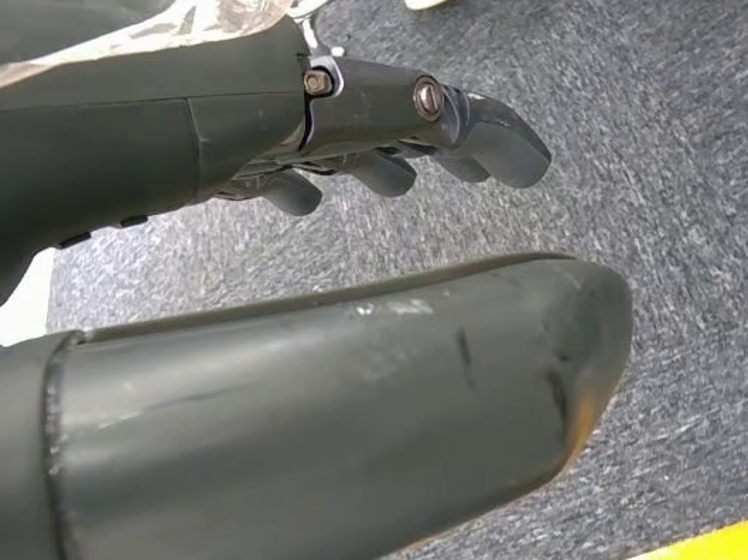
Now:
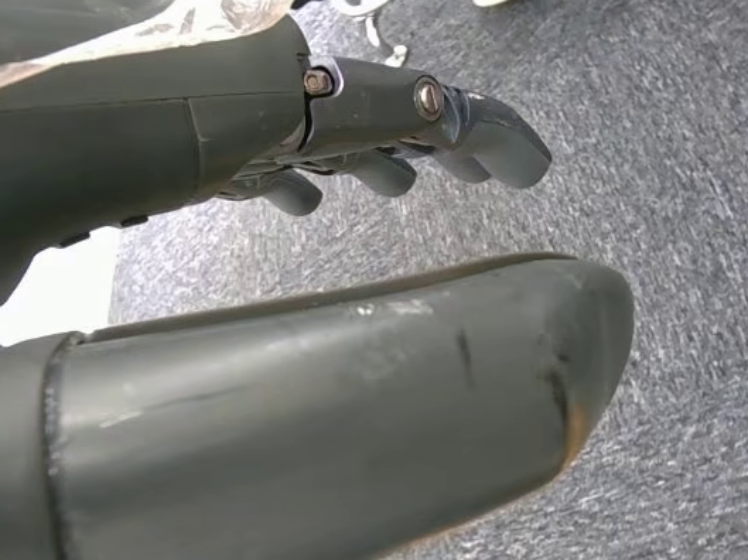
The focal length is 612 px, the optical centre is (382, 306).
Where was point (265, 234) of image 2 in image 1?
[208, 233]
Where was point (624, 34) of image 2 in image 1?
[546, 37]
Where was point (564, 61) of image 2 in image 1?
[492, 62]
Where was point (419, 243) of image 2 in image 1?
[360, 238]
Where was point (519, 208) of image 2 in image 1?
[454, 201]
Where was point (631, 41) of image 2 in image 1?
[552, 44]
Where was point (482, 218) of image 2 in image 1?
[419, 211]
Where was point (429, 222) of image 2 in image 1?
[368, 217]
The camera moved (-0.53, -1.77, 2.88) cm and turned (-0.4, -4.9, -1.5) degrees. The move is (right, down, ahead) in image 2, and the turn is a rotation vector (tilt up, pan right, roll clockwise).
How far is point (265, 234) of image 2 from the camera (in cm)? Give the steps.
In image 1: (208, 233)
Lens distortion: small
Without the rotation = (208, 233) rotated by (0.4, 4.9, 1.5) degrees = (265, 226)
Disparity in y = 226 - 234 = -8 px, too small to triangulate
Estimated depth ~ 118.2 cm
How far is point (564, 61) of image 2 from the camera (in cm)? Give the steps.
In image 1: (492, 62)
Lens distortion: small
Without the rotation = (492, 62) rotated by (0.4, 4.9, 1.5) degrees = (554, 56)
Disparity in x = 554 - 564 = -10 px
Pixels from centre = 554 - 382 = 172 px
Depth = (focal length * move right - pixels from centre * move ahead) / disparity = (612 * (-0.53) - 172 * 2.88) / (-10) = (-324.36 - 495.36) / (-10) = -819.72 / (-10) = 82.0 cm
